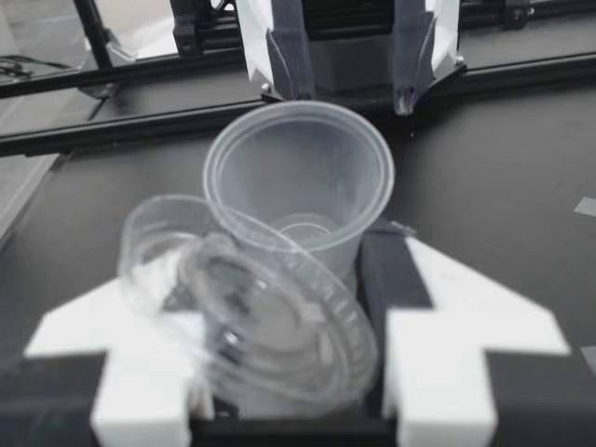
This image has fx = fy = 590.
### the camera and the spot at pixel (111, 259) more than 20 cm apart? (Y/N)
Y

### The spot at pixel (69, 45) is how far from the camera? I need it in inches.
123.9 in, roughly.

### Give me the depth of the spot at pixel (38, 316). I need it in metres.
Depth: 0.412 m.

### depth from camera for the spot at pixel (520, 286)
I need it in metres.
The camera is 0.355 m from the spot at pixel (520, 286).

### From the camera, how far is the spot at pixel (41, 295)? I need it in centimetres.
43.1 cm from the camera.

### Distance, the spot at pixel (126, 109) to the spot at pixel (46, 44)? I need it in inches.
115.8 in or so.

